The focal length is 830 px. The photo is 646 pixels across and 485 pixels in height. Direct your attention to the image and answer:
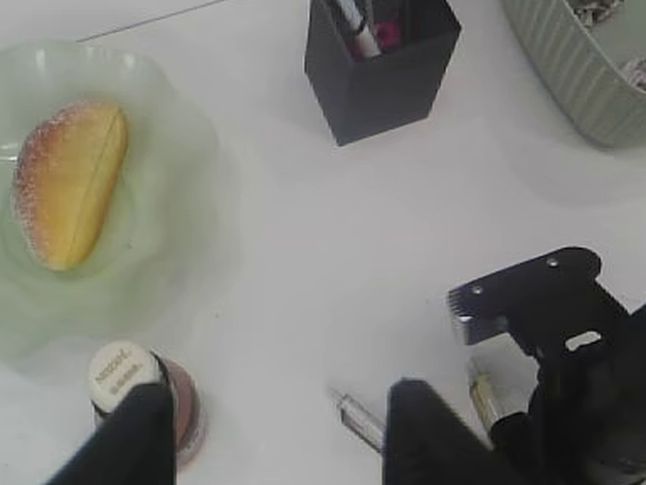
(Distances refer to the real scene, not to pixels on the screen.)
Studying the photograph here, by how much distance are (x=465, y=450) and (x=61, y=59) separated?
1.696 feet

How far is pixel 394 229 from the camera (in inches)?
22.68

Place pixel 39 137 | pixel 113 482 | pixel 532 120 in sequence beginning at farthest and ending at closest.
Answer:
pixel 532 120 → pixel 39 137 → pixel 113 482

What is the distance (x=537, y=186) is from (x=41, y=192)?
0.34 m

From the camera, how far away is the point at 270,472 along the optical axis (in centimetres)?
51.2

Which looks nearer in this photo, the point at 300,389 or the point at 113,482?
the point at 113,482

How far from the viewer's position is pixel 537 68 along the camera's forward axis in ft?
2.02

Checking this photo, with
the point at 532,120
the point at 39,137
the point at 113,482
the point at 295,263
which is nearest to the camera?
the point at 113,482

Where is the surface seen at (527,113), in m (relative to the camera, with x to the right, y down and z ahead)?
(0.149, -0.094, 0.617)

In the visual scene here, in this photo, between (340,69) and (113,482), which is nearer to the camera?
(113,482)

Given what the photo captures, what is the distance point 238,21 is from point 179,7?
48mm

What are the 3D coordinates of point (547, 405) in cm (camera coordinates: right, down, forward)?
(11.3, 8.2, 43.0)

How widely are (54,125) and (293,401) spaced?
23.3 cm

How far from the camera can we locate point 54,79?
55.7 cm

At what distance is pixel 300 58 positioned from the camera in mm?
623

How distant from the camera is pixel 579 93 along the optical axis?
571 mm

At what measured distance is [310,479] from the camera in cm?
51.2

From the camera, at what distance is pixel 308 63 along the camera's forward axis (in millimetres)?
599

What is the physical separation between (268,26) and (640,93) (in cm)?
27.0

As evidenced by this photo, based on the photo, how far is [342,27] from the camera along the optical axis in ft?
1.74

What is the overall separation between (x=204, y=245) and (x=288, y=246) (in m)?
0.06

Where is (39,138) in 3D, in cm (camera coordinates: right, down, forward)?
(-18.0, -6.6, 51.3)
